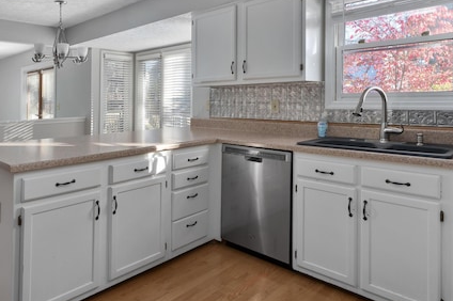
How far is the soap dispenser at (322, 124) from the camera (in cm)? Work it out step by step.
Endpoints: (322, 112), (322, 137)
Real size ~ 19.8 cm
Size in the image = 137 - 112 = 25 px
Focal length ~ 340 px
Distance = focal length * real size / size in the image = 340 * 19.8 / 25 = 269.3 cm
